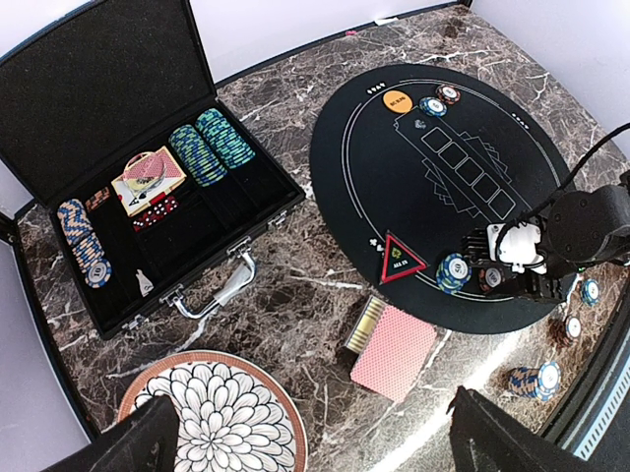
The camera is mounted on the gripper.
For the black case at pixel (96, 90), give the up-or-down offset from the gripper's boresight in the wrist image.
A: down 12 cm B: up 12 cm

B

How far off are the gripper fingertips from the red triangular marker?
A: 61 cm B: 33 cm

B

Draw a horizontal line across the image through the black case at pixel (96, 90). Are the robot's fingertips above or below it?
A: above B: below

B

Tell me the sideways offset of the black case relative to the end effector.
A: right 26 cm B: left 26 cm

B

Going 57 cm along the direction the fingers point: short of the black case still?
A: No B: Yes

A

